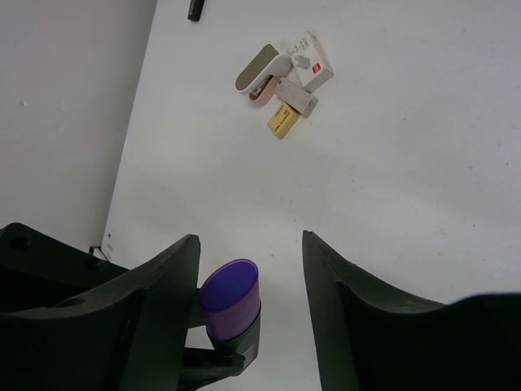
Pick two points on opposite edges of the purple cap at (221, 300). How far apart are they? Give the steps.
Actual size ≈ 2.4 cm
Edge pixels: (199, 302), (259, 298)
Apparent size = √((259 − 199)² + (302 − 298)²) = 60 px
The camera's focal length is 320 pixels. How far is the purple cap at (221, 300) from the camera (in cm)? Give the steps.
Distance from the camera = focal length × actual size / apparent size = 320 × 2.4 / 60 = 12.8 cm
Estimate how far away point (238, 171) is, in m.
0.406
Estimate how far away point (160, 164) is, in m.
0.547
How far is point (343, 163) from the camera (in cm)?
30.3
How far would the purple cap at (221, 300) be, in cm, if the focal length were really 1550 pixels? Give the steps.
Distance from the camera = focal length × actual size / apparent size = 1550 × 2.4 / 60 = 62.0 cm
